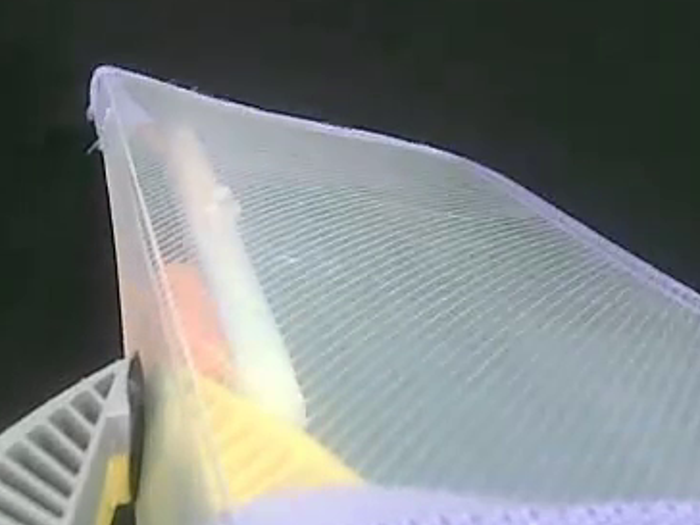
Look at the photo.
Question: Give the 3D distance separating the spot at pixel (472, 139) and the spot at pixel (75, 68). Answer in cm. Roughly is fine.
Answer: 14

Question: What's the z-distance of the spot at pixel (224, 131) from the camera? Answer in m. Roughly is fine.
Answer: 0.26

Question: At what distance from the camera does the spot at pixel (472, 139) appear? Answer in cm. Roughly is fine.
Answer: 32

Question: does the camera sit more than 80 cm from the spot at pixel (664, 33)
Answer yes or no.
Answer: No

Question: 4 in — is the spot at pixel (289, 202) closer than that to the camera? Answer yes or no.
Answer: No

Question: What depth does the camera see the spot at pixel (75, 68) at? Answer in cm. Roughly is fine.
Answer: 27

